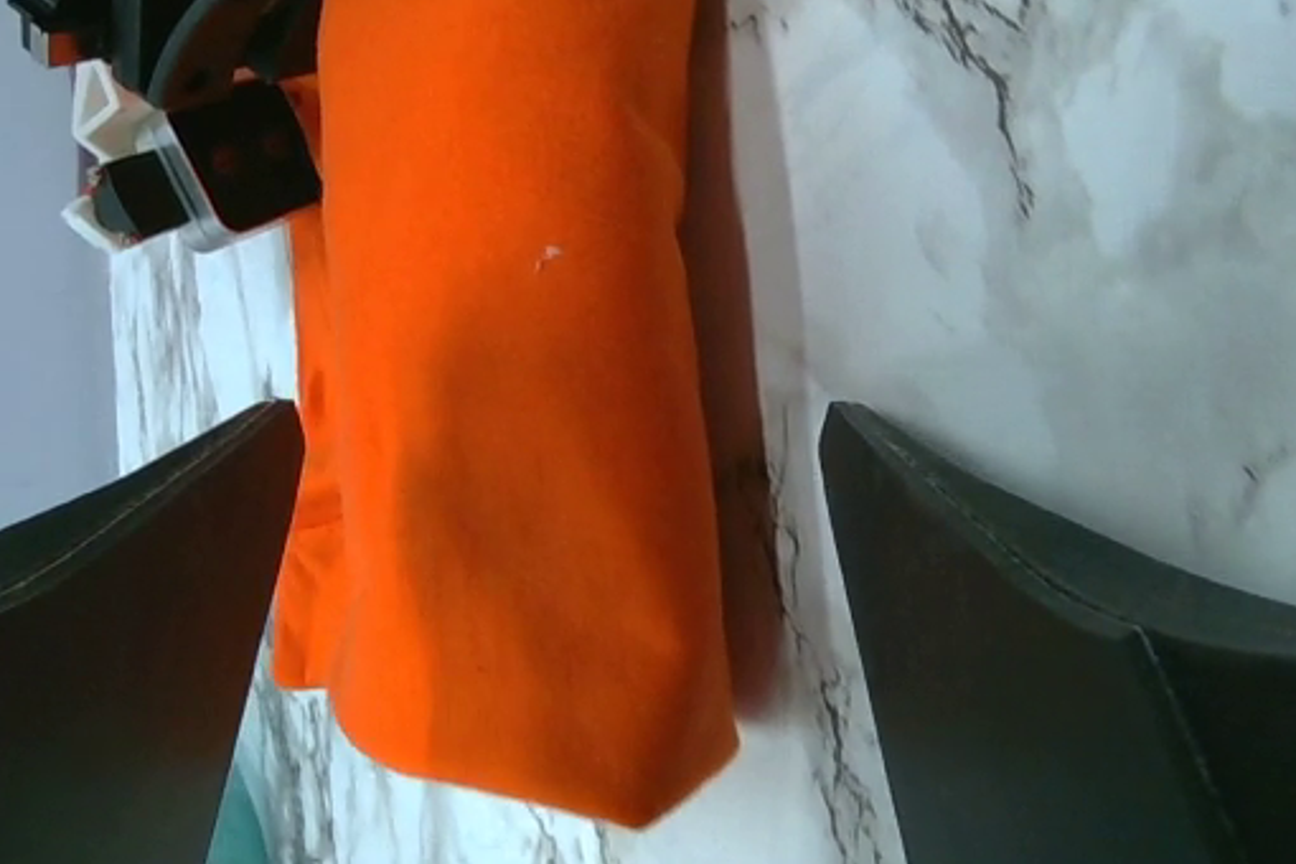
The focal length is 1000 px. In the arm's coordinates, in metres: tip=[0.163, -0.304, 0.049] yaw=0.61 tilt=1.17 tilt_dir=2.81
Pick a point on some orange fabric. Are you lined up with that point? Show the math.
Orange fabric: at (501, 583)
Going straight down, the gripper lands at: (601, 422)
Error right in the picture ≈ -0.014 m
Error up in the picture ≈ -0.027 m
Picture right, in the arm's axes = (cos(yaw), sin(yaw)) = (cos(0.61), sin(0.61)) = (0.820, 0.573)
Picture up, in the arm's axes = (-sin(yaw), cos(yaw)) = (-0.573, 0.820)
Move = error right · picture right + error up · picture up = -0.014 · (0.820, 0.573) + (-0.027) · (-0.573, 0.820) = (0.004, -0.030) m
New position = tip + move = (0.163, -0.304) + (0.004, -0.030) = (0.167, -0.334) m
Length of the move = √(0.004² + (-0.030)²) = 0.030 m
Lined up (within 0.02 m)? 0.030 ≥ 0.02, so no
